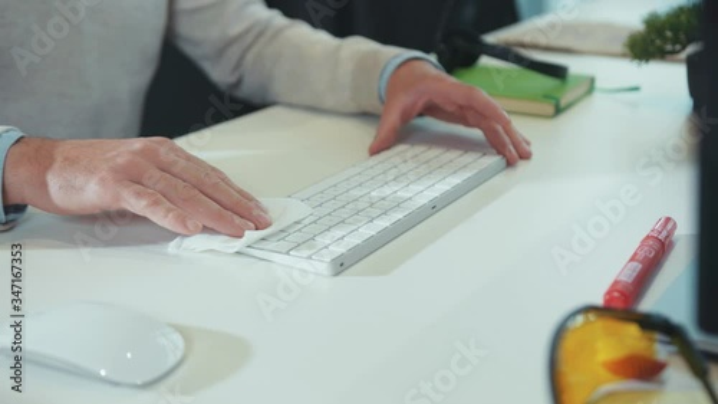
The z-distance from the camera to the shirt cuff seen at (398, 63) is 1.49 m.
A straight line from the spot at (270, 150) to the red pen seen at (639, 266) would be 0.45 m long.
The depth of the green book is 1.56 m.
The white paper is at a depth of 1.15 m.
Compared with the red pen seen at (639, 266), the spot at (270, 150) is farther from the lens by 0.32 m.
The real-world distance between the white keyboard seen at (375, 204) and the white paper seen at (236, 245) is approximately 0.14 m.
